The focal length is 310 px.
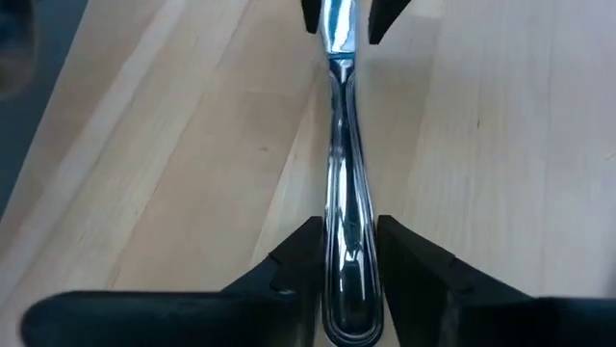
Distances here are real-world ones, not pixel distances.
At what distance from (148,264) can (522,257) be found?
0.398 ft

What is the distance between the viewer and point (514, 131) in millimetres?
110

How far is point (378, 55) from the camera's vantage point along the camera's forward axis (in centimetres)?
12.5

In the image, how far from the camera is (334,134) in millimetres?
107

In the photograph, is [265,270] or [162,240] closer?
[265,270]

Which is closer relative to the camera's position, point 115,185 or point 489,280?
point 489,280

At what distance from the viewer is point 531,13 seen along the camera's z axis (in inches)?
4.95

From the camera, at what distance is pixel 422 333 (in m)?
0.067

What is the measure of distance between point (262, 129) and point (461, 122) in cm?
7.3

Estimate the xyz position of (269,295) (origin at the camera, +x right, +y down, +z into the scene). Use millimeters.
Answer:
(-7, 22, 56)

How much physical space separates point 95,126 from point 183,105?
0.122 feet

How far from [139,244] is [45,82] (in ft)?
0.294

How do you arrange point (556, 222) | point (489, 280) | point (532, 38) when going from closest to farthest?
1. point (489, 280)
2. point (556, 222)
3. point (532, 38)

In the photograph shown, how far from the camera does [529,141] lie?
0.354 feet

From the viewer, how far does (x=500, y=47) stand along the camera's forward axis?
12.2 centimetres

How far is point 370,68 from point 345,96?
22mm

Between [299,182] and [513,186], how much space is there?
0.236 ft

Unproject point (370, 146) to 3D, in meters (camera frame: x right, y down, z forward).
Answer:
(0.021, -0.011, 0.112)

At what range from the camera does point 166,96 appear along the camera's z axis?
128 mm

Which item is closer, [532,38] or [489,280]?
[489,280]

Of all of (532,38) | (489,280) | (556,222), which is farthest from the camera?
(532,38)

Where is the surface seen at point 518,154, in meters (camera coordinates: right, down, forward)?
(0.072, -0.008, 0.107)

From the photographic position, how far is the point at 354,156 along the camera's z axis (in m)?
0.103
